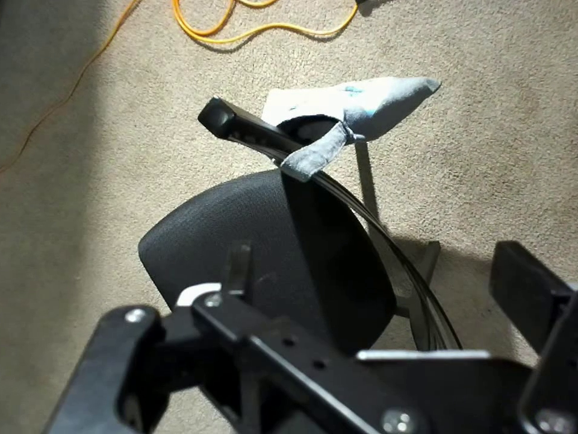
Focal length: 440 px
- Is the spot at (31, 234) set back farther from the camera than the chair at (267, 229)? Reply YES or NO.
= YES
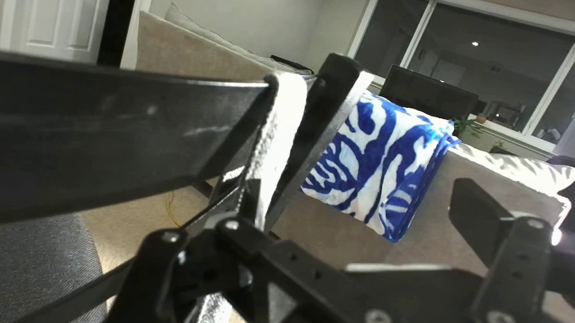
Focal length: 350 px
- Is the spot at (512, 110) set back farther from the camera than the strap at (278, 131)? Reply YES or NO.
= YES
